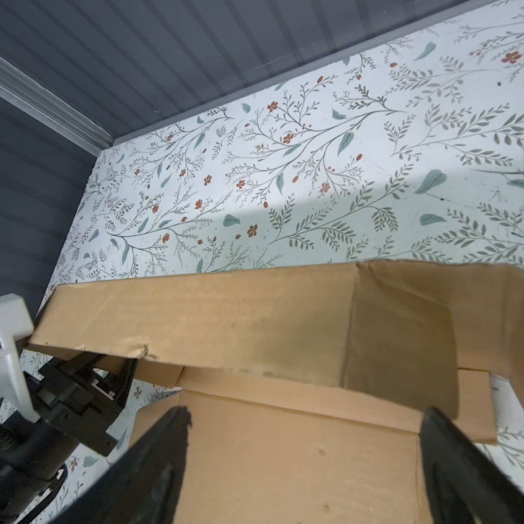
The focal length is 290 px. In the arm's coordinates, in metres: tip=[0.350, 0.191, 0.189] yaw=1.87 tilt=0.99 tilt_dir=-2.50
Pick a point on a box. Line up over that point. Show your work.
Box: pixel (320, 353)
Where the gripper would land: (401, 410)
Offset right in the picture ~ 0.004 m
Offset up in the picture ~ 0.021 m
Picture right, in the arm's axes = (cos(yaw), sin(yaw)) = (cos(1.87), sin(1.87)) = (-0.295, 0.956)
Picture up, in the arm's axes = (-sin(yaw), cos(yaw)) = (-0.956, -0.295)
Move = offset right * picture right + offset up * picture up = 0.004 * (-0.295, 0.956) + 0.021 * (-0.956, -0.295) = (-0.021, -0.002) m
Goal = tip + move = (0.350, 0.191) + (-0.021, -0.002) = (0.329, 0.189) m
Length of the move = sqrt((-0.021)**2 + (-0.002)**2) = 0.021 m
Lined up before the move (within 0.02 m)? 0.021 >= 0.02, so no
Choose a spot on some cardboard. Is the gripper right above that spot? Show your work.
Cardboard: pixel (376, 328)
Where the gripper would land: (401, 410)
Offset right in the picture ~ 0.023 m, ignoring height (the point only appears left of the landing spot because of the viewpoint)
Offset up in the picture ~ 0.028 m
Picture right, in the arm's axes = (cos(yaw), sin(yaw)) = (cos(1.87), sin(1.87)) = (-0.295, 0.956)
Picture up, in the arm's axes = (-sin(yaw), cos(yaw)) = (-0.956, -0.295)
Move = offset right * picture right + offset up * picture up = 0.023 * (-0.295, 0.956) + 0.028 * (-0.956, -0.295) = (-0.034, 0.014) m
Goal = tip + move = (0.350, 0.191) + (-0.034, 0.014) = (0.316, 0.205) m
Length of the move = sqrt((-0.034)**2 + 0.014**2) = 0.037 m
Lined up (within 0.02 m)? 0.037 >= 0.02, so no
